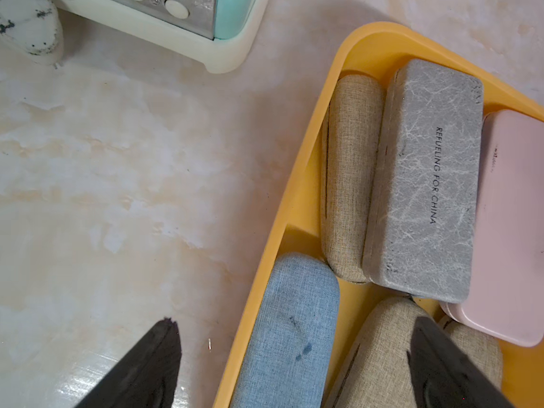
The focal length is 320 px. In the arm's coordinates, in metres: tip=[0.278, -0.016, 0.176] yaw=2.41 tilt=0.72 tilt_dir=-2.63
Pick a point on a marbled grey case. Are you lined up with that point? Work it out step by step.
Marbled grey case: pixel (427, 165)
Going straight down, the gripper lands at: (231, 274)
Offset right in the picture ≈ 0.126 m
Offset up in the picture ≈ 0.073 m
Picture right, in the arm's axes = (cos(yaw), sin(yaw)) = (cos(2.41), sin(2.41)) = (-0.744, 0.668)
Picture up, in the arm's axes = (-sin(yaw), cos(yaw)) = (-0.668, -0.744)
Move = offset right · picture right + offset up · picture up = 0.126 · (-0.744, 0.668) + 0.073 · (-0.668, -0.744) = (-0.143, 0.030) m
Target = tip + move = (0.278, -0.016) + (-0.143, 0.030) = (0.135, 0.014) m
Distance to move = √((-0.143)² + 0.030²) = 0.146 m
Lined up (within 0.02 m)? 0.146 ≥ 0.02, so no
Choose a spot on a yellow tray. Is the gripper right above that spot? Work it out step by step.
Yellow tray: pixel (377, 49)
Going straight down, the gripper lands at: (231, 274)
Offset right in the picture ≈ 0.100 m
Offset up in the picture ≈ 0.161 m
Picture right, in the arm's axes = (cos(yaw), sin(yaw)) = (cos(2.41), sin(2.41)) = (-0.744, 0.668)
Picture up, in the arm's axes = (-sin(yaw), cos(yaw)) = (-0.668, -0.744)
Move = offset right · picture right + offset up · picture up = 0.100 · (-0.744, 0.668) + 0.161 · (-0.668, -0.744) = (-0.182, -0.053) m
Target = tip + move = (0.278, -0.016) + (-0.182, -0.053) = (0.096, -0.069) m
Distance to move = √((-0.182)² + (-0.053)²) = 0.190 m
Lined up (within 0.02 m)? 0.190 ≥ 0.02, so no
